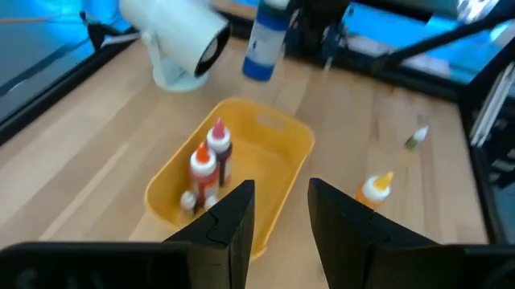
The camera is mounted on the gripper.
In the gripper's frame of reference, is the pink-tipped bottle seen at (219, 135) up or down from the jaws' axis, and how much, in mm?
You'd move 35 millimeters down.

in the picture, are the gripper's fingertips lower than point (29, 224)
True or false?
False.

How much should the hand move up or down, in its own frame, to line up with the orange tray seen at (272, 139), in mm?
It's 71 millimeters down.

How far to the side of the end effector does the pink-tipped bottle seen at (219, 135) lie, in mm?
Something like 58 millimeters left.

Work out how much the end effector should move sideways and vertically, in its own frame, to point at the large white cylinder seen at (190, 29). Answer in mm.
You'd move 115 millimeters left and 89 millimeters up.

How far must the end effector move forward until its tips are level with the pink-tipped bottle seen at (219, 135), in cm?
Around 19.2 centimeters forward.

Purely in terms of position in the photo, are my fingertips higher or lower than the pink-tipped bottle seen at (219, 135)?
The fingertips are lower in the photo.

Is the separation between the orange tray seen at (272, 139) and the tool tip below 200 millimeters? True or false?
False.

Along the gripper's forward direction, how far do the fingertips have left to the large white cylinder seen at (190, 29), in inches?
Still 12.9 inches.

